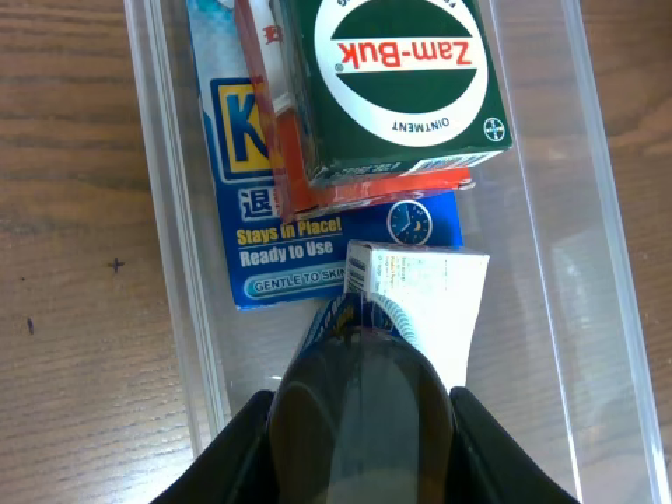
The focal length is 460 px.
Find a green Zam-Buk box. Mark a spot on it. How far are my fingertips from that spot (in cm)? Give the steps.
Where the fingertips would meet: at (346, 413), depth ≈ 9.5 cm
Green Zam-Buk box: at (395, 86), depth ≈ 13.1 cm
Ahead = object depth - fingertip depth = 13.1 - 9.5 = 3.6 cm
Right of the fingertips ≈ 1.4 cm
Down from the fingertips ≈ -8.2 cm
Distance = sqrt(ahead^2 + right^2 + down^2) = sqrt(3.6^2 + 1.4^2 + (-8.2)^2) = 9.1 cm
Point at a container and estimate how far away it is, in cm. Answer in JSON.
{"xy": [560, 384], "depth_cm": 24.8}
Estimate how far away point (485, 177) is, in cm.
24.5
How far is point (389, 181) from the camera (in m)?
0.151
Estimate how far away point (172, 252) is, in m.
0.196
